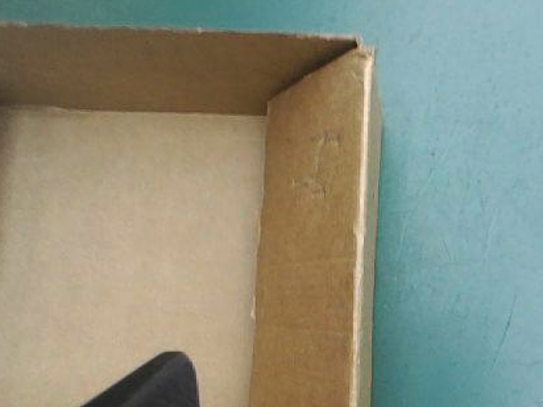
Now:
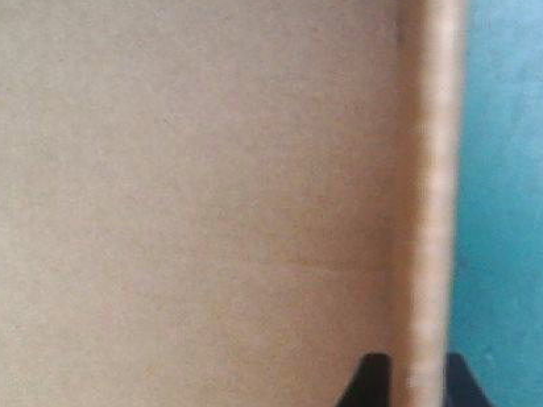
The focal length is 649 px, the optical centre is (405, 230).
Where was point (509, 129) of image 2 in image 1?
[384, 199]
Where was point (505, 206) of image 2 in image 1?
[385, 233]
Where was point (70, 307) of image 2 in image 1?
[178, 296]
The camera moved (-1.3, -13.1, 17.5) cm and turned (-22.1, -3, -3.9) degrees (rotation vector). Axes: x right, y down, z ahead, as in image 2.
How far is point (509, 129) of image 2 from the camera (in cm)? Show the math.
In image 1: (384, 199)
Lens distortion: small
With the camera's turn undone = (384, 199) rotated by (22.1, 3, 3.9) degrees = (430, -70)
Disparity in y = -70 - 129 = -199 px
Pixels from centre = -70 - 230 = -300 px
Depth = (focal length * move down - pixels from centre * move ahead) / disparity = (649 * (-13.1) - (-300) * 17.5) / (-199) = (-8501.9 - (-5250)) / (-199) = -3251.9 / (-199) = 16.3 cm
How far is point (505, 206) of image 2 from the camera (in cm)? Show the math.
In image 1: (385, 233)
Lens distortion: small
With the camera's turn undone = (385, 233) rotated by (22.1, 3, 3.9) degrees = (428, -30)
Disparity in y = -30 - 206 = -236 px
Pixels from centre = -30 - 230 = -260 px
Depth = (focal length * move down - pixels from centre * move ahead) / disparity = (649 * (-13.1) - (-260) * 17.5) / (-236) = (-8501.9 - (-4550)) / (-236) = -3951.9 / (-236) = 16.7 cm
